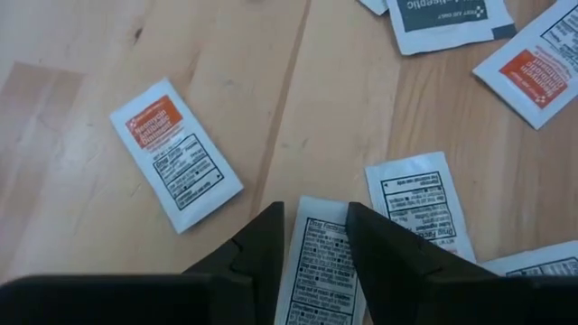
Prompt: Which is at a greater distance from the camera, the point at 545,228 or the point at 46,153?
Response: The point at 46,153

Prompt: If I'm looking through this camera, how far away is the point at 120,132 in meters? A rough figure will do.
Response: 0.12m

Prompt: How far does the camera sit from the point at 430,90 in meters? A rough figure will do.
Response: 0.12m

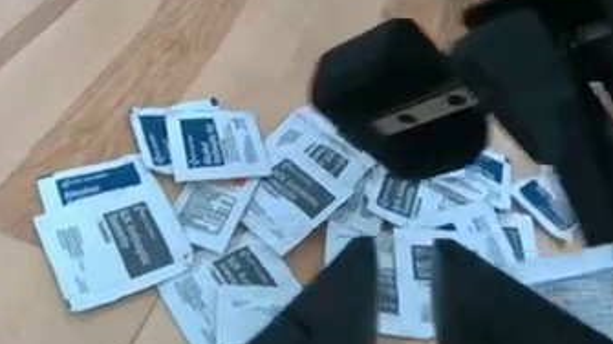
Prompt: Which is at a greater distance from the camera, the point at 171,319 or the point at 46,101?
Response: The point at 46,101

Prompt: If I'm looking through this camera, how far away is the point at 127,268 in meters? A rough figure will do.
Response: 0.27m

Prompt: How far does the camera sit from the point at 282,231 in meters? A rough figure will do.
Response: 0.30m

